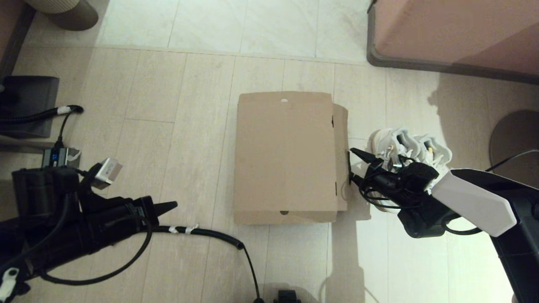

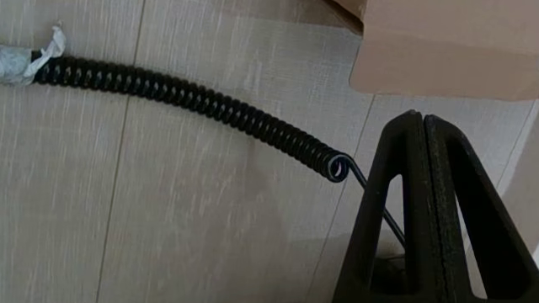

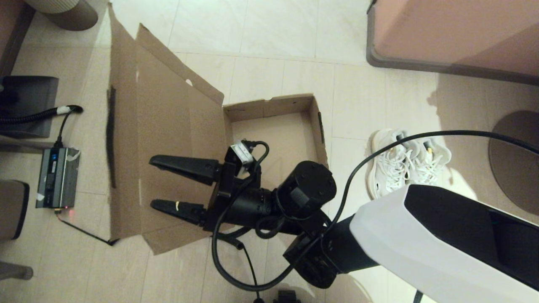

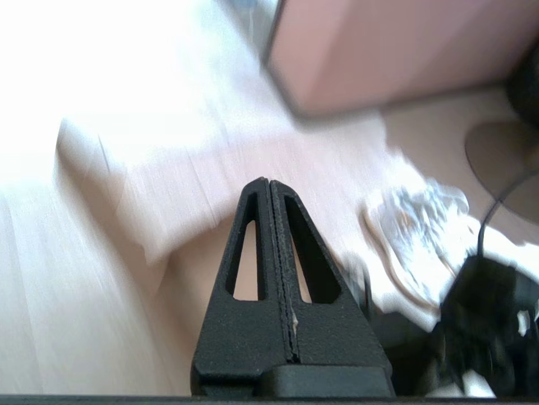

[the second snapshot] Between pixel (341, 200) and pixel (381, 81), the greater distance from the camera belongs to pixel (341, 200).
